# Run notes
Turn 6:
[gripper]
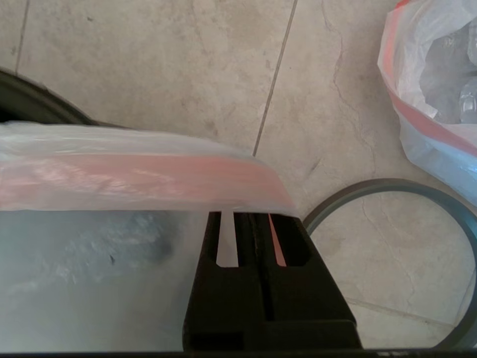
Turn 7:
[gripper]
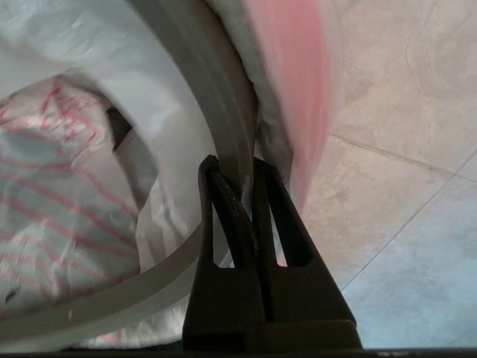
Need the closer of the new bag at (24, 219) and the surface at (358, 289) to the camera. new bag at (24, 219)
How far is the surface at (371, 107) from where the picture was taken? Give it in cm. 38.4
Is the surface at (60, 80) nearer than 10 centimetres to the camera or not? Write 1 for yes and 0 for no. 0
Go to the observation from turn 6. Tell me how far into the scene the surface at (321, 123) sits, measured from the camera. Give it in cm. 38.7
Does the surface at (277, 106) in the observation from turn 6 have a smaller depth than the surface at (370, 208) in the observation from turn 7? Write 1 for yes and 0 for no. 1
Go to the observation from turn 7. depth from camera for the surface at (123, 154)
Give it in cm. 18.8
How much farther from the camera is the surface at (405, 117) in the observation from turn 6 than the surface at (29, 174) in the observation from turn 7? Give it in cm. 12.0
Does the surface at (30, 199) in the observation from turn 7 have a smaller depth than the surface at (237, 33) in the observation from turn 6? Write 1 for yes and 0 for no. 1
